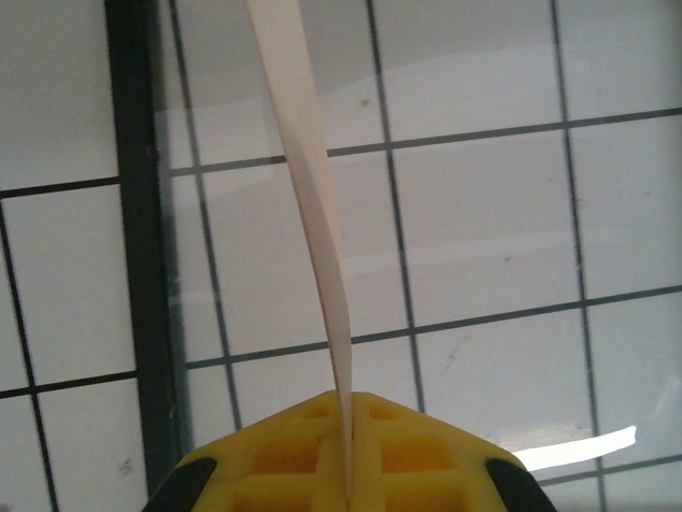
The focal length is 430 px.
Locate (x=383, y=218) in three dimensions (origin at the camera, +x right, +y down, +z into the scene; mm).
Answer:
(23, -20, 226)

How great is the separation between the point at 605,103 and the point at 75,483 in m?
0.35

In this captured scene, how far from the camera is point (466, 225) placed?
0.754ft

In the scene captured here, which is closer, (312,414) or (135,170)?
(312,414)

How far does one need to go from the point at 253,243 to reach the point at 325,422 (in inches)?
6.13

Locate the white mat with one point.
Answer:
[310,193]

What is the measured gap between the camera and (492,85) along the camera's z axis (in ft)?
0.74

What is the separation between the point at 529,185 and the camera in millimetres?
232

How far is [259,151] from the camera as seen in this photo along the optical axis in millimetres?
219

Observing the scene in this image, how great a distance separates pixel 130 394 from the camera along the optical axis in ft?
0.72

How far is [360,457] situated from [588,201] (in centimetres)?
22.6

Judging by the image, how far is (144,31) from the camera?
0.682 ft

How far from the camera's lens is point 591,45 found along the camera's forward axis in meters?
0.23

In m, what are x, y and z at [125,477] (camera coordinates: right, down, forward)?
(-0.114, 0.117, 0.221)

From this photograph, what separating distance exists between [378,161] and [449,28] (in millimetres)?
80

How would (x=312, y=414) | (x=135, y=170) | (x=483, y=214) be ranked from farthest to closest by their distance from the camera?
1. (x=483, y=214)
2. (x=135, y=170)
3. (x=312, y=414)

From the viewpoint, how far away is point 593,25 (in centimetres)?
23.0

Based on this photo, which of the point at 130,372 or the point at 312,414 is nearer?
the point at 312,414
